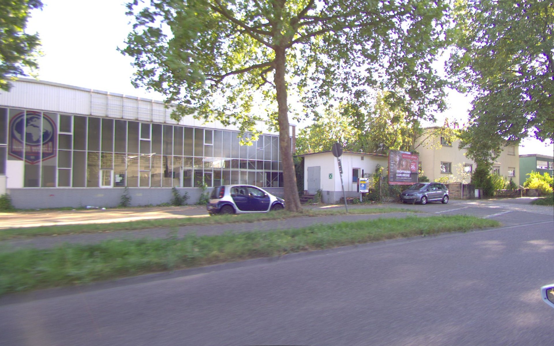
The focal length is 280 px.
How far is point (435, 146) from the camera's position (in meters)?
33.8

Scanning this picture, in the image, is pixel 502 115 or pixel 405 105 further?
pixel 502 115

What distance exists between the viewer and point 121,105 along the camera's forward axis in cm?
2123

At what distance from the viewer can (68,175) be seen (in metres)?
19.7

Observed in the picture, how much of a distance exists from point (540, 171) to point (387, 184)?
35.9 m

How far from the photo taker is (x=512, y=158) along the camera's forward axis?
44625 millimetres

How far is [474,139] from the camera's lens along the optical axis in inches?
977

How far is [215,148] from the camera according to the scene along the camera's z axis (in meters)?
24.9

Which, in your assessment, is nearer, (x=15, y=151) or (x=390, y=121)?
(x=15, y=151)

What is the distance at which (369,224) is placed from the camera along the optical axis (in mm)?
7376

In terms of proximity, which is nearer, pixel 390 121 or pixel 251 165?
pixel 251 165

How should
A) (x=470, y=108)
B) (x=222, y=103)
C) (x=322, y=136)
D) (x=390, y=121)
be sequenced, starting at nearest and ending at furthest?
1. (x=222, y=103)
2. (x=470, y=108)
3. (x=390, y=121)
4. (x=322, y=136)

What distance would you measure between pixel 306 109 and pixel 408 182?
38.4 ft

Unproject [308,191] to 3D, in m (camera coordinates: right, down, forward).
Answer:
(2.43, 1.24, 23.13)

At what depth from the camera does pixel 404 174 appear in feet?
75.6

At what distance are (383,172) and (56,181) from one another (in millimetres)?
23314

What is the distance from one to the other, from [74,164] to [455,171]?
40161 mm

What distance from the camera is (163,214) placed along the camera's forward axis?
8106mm

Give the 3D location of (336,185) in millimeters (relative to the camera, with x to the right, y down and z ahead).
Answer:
(4386, 781, 21809)

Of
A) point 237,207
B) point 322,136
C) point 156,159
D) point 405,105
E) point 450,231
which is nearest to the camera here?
point 450,231

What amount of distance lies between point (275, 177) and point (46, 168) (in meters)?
18.0

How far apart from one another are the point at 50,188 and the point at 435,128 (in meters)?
32.7

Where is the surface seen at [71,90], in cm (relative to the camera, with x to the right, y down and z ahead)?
(-1444, -566, 1973)
